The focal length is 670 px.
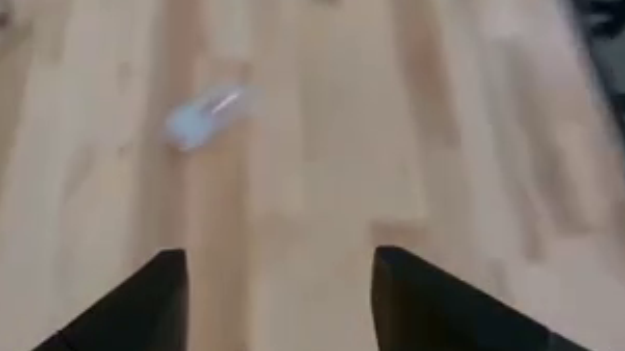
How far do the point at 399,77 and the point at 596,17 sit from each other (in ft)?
1.701

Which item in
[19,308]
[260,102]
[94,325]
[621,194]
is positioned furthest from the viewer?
[621,194]

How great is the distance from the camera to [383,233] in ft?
1.656

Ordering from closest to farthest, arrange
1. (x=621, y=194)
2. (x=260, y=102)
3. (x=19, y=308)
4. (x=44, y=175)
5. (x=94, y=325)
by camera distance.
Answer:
(x=94, y=325) < (x=19, y=308) < (x=44, y=175) < (x=260, y=102) < (x=621, y=194)

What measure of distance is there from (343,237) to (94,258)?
177mm

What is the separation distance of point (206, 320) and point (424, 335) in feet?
1.191

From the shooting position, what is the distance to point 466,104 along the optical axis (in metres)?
0.602

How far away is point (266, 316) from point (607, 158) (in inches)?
13.22

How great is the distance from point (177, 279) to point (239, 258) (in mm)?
374

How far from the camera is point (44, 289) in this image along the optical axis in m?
0.414

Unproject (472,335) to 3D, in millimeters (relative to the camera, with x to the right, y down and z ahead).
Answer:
(17, 17, 77)

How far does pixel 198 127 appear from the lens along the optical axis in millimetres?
506

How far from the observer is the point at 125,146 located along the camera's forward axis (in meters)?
0.490

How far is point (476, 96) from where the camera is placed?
2.002 ft

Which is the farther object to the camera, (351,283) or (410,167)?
(410,167)

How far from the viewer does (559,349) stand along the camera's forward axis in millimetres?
75

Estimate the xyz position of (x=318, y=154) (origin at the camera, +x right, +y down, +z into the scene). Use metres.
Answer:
(0.003, -0.016, 0.531)

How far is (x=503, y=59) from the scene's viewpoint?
0.647 m

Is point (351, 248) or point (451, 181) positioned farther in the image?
point (451, 181)

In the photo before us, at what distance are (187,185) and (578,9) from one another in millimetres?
461

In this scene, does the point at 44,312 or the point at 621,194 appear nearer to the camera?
the point at 44,312

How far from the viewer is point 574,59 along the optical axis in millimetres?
671

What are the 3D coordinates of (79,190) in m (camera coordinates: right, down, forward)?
(-0.165, 0.010, 0.460)
